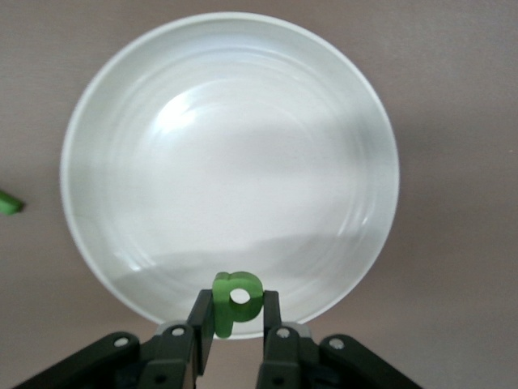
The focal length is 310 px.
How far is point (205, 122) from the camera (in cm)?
19.5
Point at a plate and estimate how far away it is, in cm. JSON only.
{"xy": [229, 147], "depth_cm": 20.0}
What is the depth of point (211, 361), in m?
0.25
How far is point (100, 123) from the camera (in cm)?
17.8
